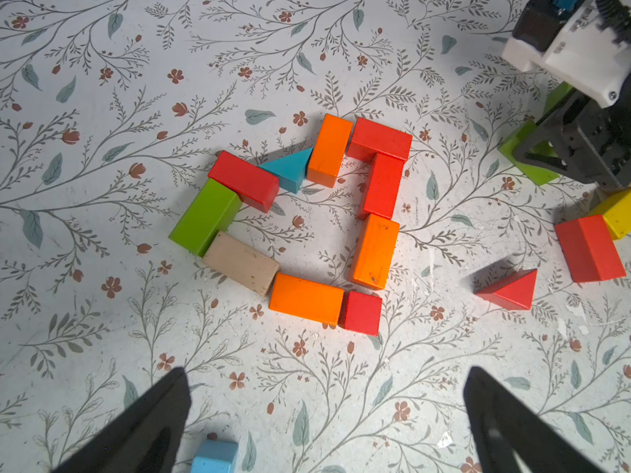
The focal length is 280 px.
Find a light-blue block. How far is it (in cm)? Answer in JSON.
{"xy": [288, 167], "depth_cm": 26.5}
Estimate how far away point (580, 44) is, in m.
0.208
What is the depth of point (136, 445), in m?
0.070
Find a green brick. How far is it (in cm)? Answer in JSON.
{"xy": [212, 211], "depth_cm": 24.5}
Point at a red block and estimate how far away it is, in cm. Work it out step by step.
Location: (256, 185)
Edge pixels: (213, 166), (275, 197)
Apparent size = √((275 − 213)² + (197 − 166)²) = 69 px
Real size ≈ 6.2 cm
Distance from the camera = focal length × real size ÷ apparent size = 280 × 6.2 ÷ 69 = 25.2 cm
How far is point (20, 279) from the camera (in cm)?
24.4
